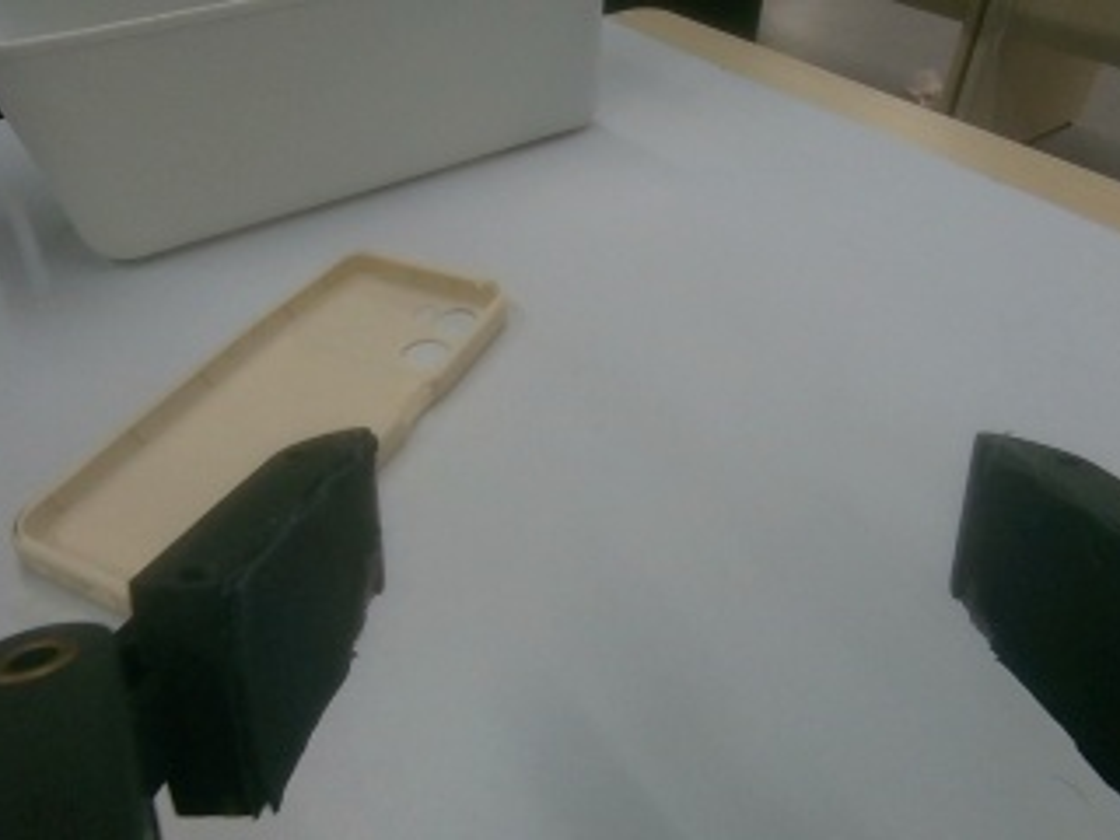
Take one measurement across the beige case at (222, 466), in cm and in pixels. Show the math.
Physical span: about 17.1 cm
Edges: (67, 585), (471, 278)
Span in pixels = sqrt((471 - 67)^2 + (585 - 278)^2) = 507 px
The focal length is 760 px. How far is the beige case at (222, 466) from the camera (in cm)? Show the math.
Distance from the camera = focal length * physical span / span in pixels = 760 * 17.1 / 507 = 25.6 cm
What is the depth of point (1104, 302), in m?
0.30
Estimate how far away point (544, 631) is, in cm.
20.3
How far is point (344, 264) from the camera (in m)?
0.32
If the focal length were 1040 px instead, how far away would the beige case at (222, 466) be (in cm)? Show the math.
Distance from the camera = focal length * physical span / span in pixels = 1040 * 17.1 / 507 = 35.1 cm
